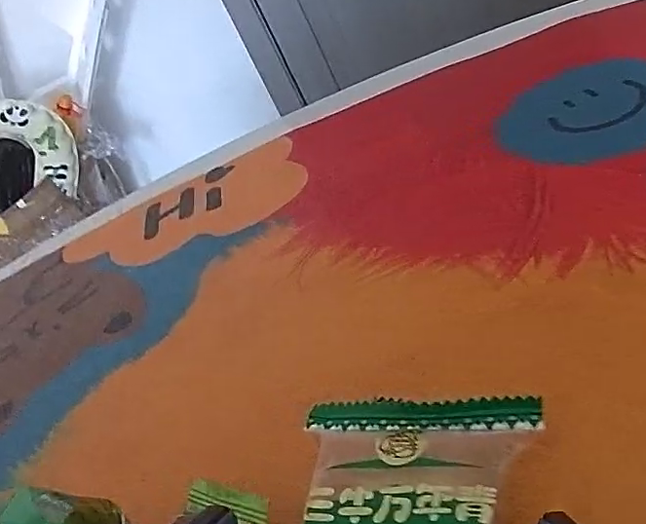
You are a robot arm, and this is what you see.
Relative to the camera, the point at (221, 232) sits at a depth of 35.7cm.
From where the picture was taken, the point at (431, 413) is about 18.0cm away.
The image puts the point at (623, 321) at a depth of 20.5cm.
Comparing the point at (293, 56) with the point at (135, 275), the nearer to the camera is the point at (135, 275).
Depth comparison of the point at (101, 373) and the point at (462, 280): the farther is the point at (101, 373).
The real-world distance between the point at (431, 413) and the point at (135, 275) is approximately 22.2cm.
